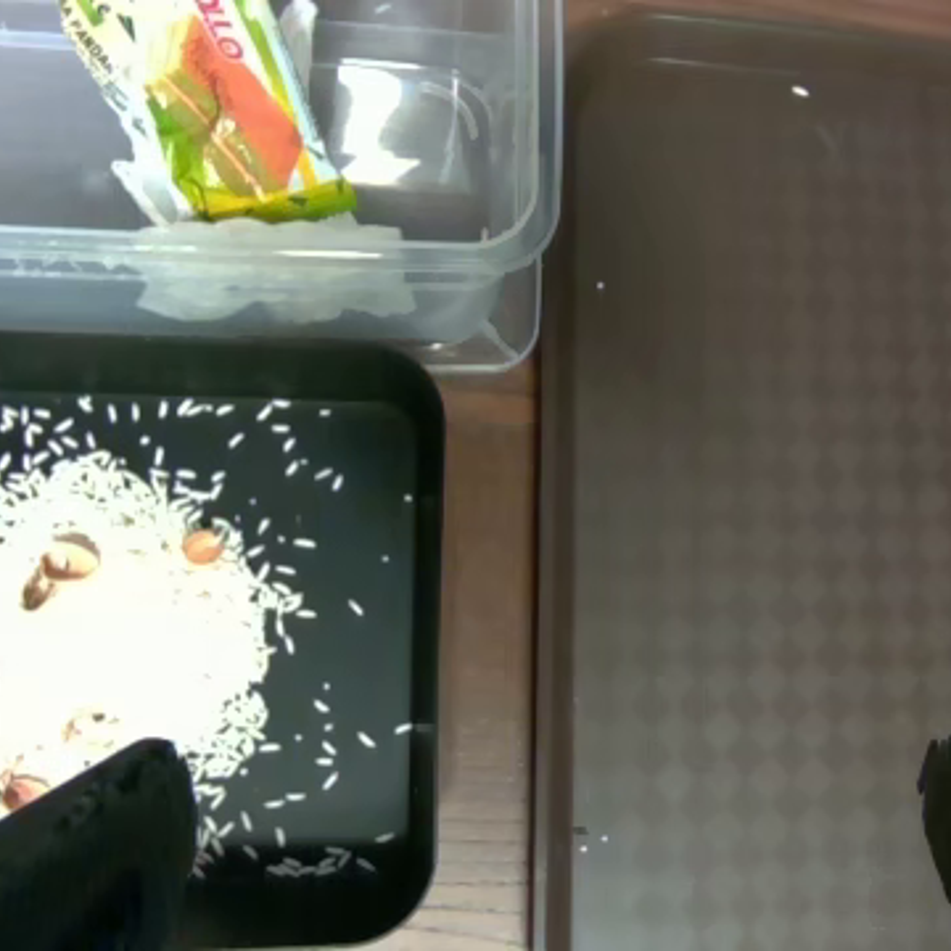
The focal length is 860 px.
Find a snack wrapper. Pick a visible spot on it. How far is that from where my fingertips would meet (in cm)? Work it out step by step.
Where the fingertips would meet: pixel (545, 780), depth: about 9.5 cm
Snack wrapper: pixel (186, 56), depth: about 25.0 cm
Forward = object depth - fingertip depth = 25.0 - 9.5 = 15.5 cm
Right of the fingertips: about -10.7 cm
Down from the fingertips: about -15.7 cm
Total distance = sqrt(forward^2 + right^2 + down^2) = sqrt(15.5^2 + (-10.7)^2 + (-15.7)^2) = 24.5 cm
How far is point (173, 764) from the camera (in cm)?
9.2
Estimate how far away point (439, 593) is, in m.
0.306
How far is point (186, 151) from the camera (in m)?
0.264
